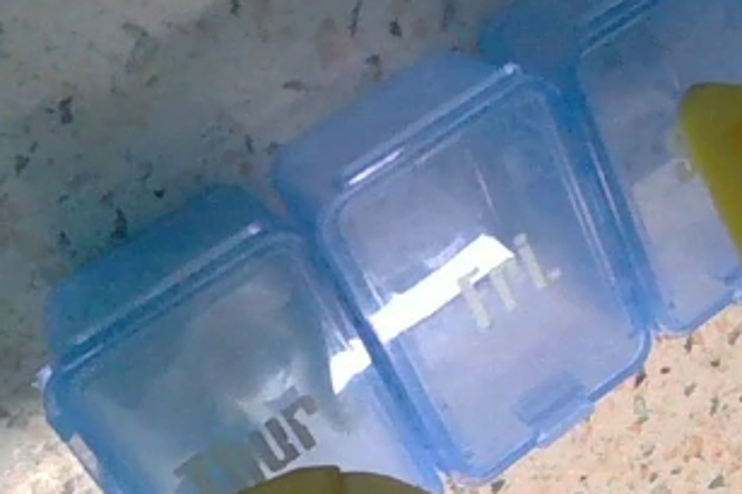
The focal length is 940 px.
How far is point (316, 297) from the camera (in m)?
0.093
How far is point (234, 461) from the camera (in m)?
0.094
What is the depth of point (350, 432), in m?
0.097
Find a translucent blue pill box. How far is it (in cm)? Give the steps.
Pixel: (210, 372)
Edges: (94, 476), (350, 323)
Span in the image = sqrt((350 - 94)^2 + (476 - 323)^2) = 298 px
True span: about 2.9 cm
Distance from the camera = focal length * true span / span in the image = 940 * 2.9 / 298 = 9.1 cm
